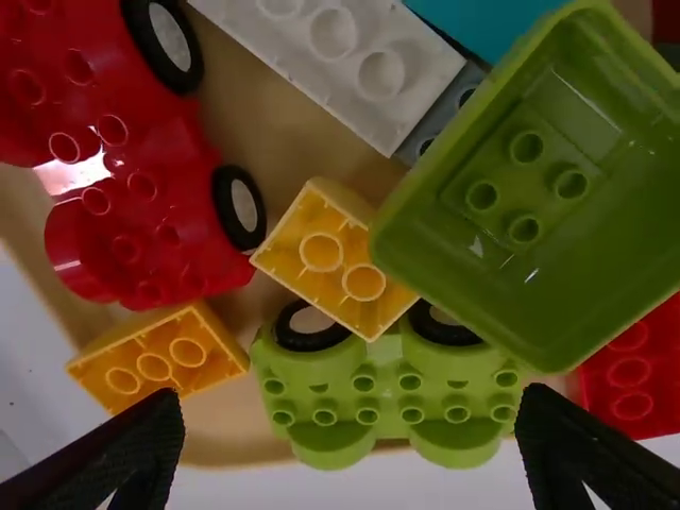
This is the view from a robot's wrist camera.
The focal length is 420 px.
A scan reads the image's pixels row by row starting from the top. Which does it reach first, the white block at [330, 53] or the small yellow block at [321, 255]? -> The white block.
To centre the green box at [510, 266] in the frame, would a left or right pan of the camera help? -> Right.
Using top-left origin pixel coordinates, which of the small yellow block at [321, 255] or the wider yellow block at [163, 359] has the minimum vertical coordinate? -> The small yellow block.
To set a sponge in the opposite half of the image from the wider yellow block at [163, 359], should the robot put it in the right or left half? -> Right.
To tow the green box at [510, 266] further from the centre of the photo, which side of it should the rope be tied to, left or right? -> Right.
